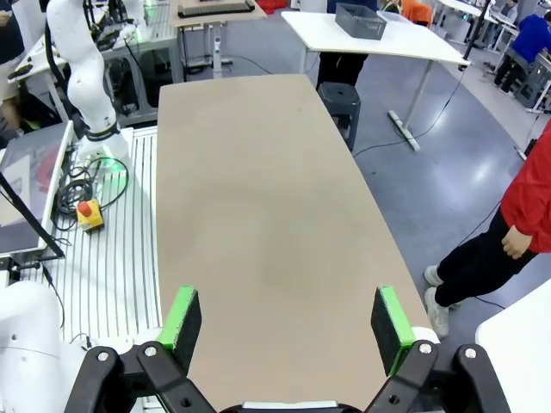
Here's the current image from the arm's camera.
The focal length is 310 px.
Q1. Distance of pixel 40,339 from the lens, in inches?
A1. approx. 13.2 inches

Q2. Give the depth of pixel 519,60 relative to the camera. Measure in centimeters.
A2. approx. 291.0 centimeters

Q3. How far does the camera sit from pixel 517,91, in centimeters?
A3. approx. 331.2 centimeters

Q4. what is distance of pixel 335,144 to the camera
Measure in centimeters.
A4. approx. 97.7 centimeters

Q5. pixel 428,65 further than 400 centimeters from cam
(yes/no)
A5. no

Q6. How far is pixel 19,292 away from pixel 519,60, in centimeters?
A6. approx. 500.6 centimeters

